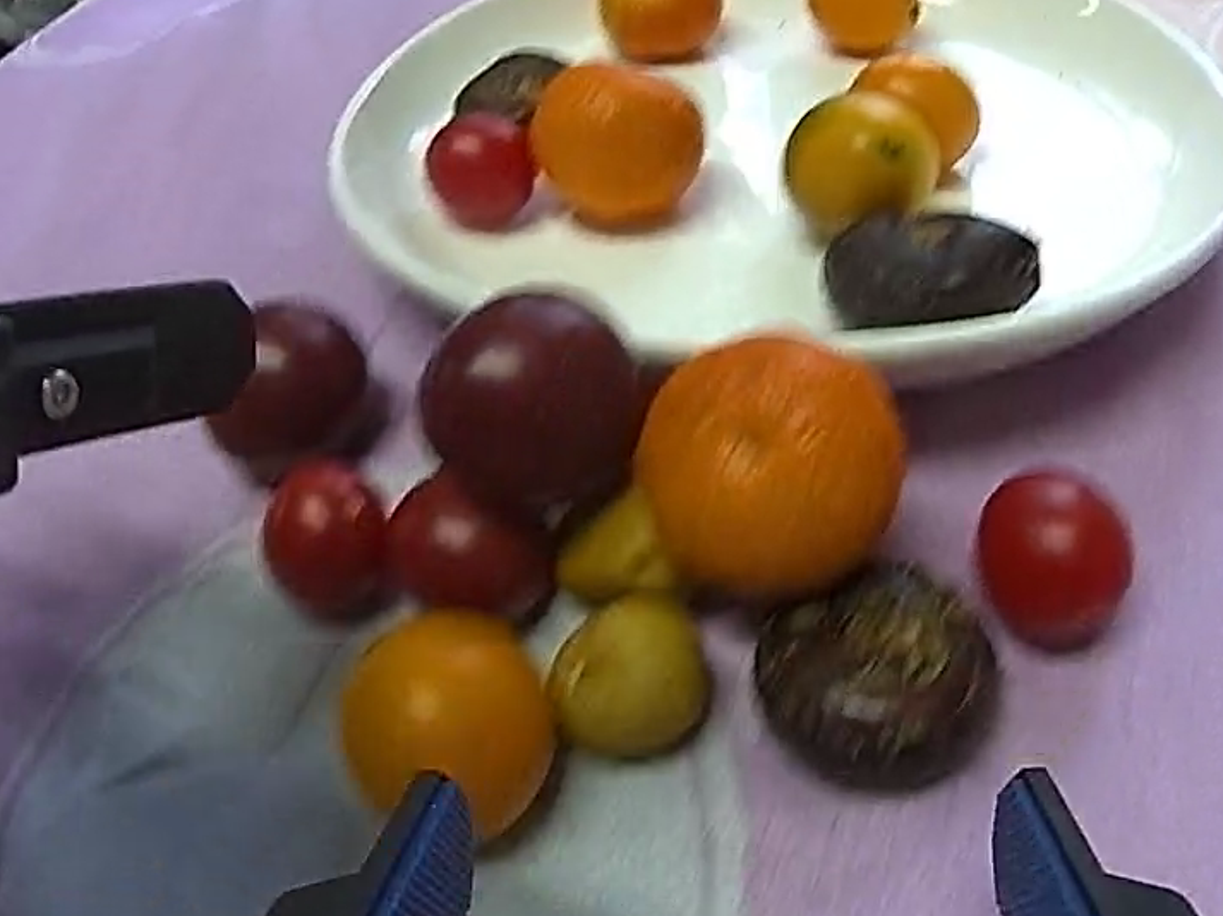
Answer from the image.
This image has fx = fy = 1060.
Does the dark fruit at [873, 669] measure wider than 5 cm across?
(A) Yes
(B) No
(B) No
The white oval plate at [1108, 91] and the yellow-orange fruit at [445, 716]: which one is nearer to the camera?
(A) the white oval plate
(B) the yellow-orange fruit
(B) the yellow-orange fruit
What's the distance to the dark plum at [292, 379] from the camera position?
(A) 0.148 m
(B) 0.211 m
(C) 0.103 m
(B) 0.211 m
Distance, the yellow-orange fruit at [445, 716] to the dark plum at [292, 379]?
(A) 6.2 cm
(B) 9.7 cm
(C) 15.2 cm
(B) 9.7 cm
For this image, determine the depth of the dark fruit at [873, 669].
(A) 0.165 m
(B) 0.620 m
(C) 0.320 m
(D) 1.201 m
(A) 0.165 m
